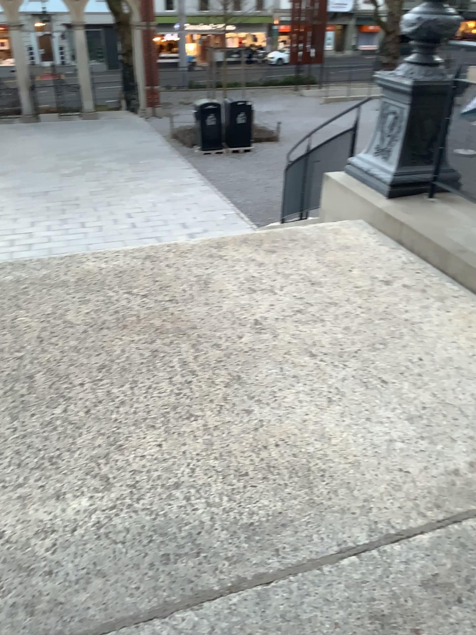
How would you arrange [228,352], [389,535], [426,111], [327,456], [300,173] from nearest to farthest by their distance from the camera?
[389,535] < [327,456] < [228,352] < [426,111] < [300,173]

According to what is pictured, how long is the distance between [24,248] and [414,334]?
8.21 ft

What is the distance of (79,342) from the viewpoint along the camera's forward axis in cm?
246

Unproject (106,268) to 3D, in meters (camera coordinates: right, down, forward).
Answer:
(-0.79, -0.26, 3.18)

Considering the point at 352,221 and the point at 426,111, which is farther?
the point at 352,221

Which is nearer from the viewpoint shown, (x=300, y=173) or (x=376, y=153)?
(x=376, y=153)

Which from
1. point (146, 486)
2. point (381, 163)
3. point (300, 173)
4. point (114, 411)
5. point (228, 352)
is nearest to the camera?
point (146, 486)

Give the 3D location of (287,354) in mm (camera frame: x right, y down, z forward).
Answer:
(231, 202, 2393)

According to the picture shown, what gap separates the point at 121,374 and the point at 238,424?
59 centimetres

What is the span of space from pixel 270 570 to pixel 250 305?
1515 millimetres

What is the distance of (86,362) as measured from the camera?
7.63 feet

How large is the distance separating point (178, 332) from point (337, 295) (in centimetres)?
93

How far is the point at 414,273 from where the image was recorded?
3.15 metres

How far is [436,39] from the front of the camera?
3533 millimetres

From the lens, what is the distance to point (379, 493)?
1716 mm

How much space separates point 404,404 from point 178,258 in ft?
5.69

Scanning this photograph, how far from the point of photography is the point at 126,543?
61.0 inches

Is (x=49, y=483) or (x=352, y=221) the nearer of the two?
(x=49, y=483)

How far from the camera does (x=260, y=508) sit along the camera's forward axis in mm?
1658

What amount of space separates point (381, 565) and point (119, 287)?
201 centimetres

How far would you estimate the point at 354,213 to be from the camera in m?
3.93

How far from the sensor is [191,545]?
1.54m

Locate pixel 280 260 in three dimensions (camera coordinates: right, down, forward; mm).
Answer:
(271, -314, 3279)
